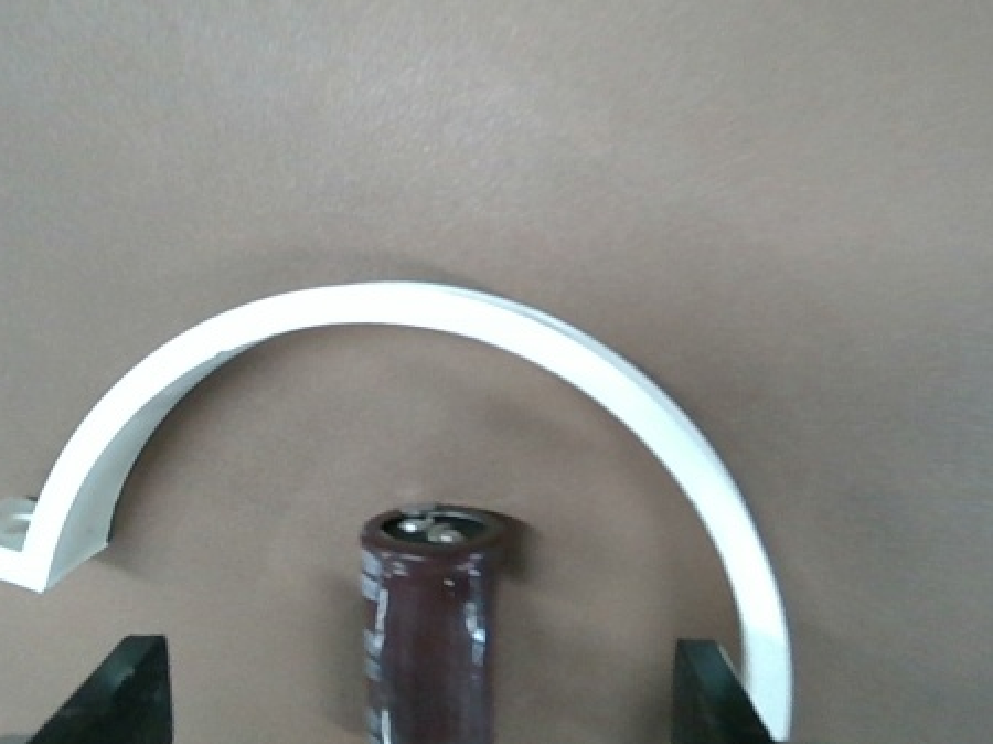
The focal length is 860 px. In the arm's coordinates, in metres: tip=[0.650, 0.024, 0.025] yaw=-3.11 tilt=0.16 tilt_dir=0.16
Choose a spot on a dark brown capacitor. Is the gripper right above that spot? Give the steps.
Dark brown capacitor: at (431, 674)
Going straight down, the gripper lands at: (424, 678)
Offset right in the picture ≈ 0.001 m
Offset up in the picture ≈ 0.001 m
Picture right, in the arm's axes = (cos(yaw), sin(yaw)) = (cos(-3.11), sin(-3.11)) = (-1.000, -0.032)
Picture up, in the arm's axes = (-sin(yaw), cos(yaw)) = (0.032, -1.000)
Move = offset right · picture right + offset up · picture up = 0.001 · (-1.000, -0.032) + 0.001 · (0.032, -1.000) = (-0.001, -0.001) m
New position = tip + move = (0.650, 0.024) + (-0.001, -0.001) = (0.649, 0.023) m
Length of the move = √((-0.001)² + (-0.001)²) = 0.001 m
Lined up (within 0.02 m)? 0.001 < 0.02, so yes
